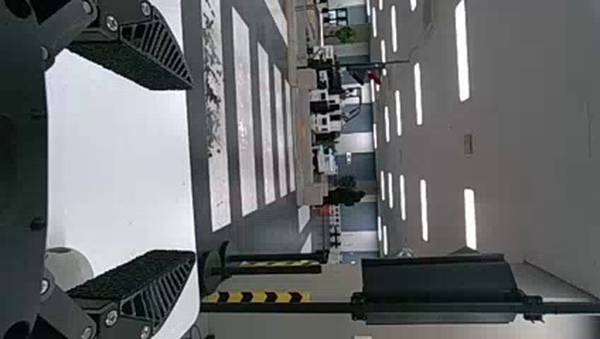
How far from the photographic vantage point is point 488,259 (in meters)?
1.518

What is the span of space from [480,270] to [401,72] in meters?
7.337

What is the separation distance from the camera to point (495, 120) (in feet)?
10.522

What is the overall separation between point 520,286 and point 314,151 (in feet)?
24.625

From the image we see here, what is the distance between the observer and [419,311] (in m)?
1.430

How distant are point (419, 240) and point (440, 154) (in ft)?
8.028

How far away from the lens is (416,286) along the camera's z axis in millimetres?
1516

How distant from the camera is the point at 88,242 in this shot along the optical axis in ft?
1.406

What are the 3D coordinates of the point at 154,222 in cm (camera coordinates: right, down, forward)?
(-28.3, 10.3, 57.8)

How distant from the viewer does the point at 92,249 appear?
0.435 metres

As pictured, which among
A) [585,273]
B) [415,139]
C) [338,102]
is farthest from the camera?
[338,102]

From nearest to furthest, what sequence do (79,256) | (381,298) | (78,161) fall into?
(79,256), (78,161), (381,298)

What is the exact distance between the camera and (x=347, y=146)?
1199.5 cm

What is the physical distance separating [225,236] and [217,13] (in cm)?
207.3

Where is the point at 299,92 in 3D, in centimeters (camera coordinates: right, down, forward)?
(-13.4, -182.6, 740.3)

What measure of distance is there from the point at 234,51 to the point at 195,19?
33.62 inches

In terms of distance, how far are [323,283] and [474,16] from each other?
350.1 cm

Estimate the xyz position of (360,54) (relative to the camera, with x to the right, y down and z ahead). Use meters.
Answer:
(2.102, -4.342, 11.669)

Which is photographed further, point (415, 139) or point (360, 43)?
point (360, 43)

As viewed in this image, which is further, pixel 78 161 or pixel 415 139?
pixel 415 139

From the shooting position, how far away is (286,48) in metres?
6.334

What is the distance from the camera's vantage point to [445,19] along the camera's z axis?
4.618 metres

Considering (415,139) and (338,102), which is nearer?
(415,139)
